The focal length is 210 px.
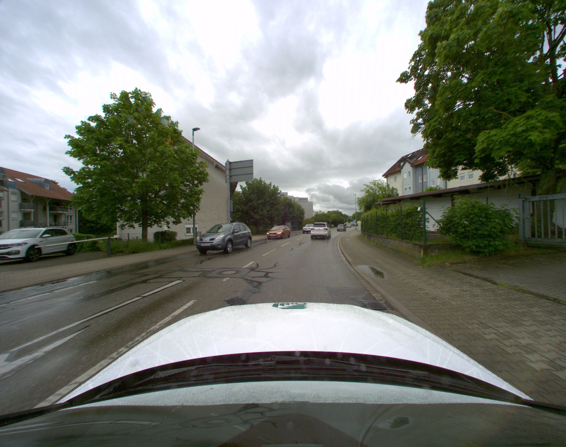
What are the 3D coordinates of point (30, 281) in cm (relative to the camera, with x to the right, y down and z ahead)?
(-728, 165, 601)

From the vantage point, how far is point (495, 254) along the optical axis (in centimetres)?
678

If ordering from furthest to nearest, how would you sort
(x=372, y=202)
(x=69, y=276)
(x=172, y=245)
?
(x=372, y=202), (x=172, y=245), (x=69, y=276)

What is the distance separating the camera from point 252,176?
1816 centimetres

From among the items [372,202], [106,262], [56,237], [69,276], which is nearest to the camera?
[69,276]

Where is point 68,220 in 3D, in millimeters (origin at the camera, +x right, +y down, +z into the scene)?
(-44628, -250, 43187)

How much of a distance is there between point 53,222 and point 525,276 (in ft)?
202

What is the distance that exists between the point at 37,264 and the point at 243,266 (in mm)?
8520

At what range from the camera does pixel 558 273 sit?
16.2ft

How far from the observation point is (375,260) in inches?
327

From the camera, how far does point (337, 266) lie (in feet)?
25.3

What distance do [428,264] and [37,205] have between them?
5812cm

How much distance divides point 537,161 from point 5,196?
54485 millimetres

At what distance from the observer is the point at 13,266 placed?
8.17m

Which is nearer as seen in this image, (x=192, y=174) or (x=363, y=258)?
(x=363, y=258)

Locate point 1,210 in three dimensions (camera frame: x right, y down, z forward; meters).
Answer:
(-40.51, -1.72, 30.07)

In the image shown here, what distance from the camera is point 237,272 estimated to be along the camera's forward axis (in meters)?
6.58

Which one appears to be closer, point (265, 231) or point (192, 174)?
point (192, 174)

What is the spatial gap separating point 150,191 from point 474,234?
16.0 metres

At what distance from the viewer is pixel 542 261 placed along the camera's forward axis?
5931 mm

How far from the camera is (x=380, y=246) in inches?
494

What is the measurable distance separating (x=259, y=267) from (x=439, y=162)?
30.0ft

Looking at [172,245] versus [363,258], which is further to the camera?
[172,245]
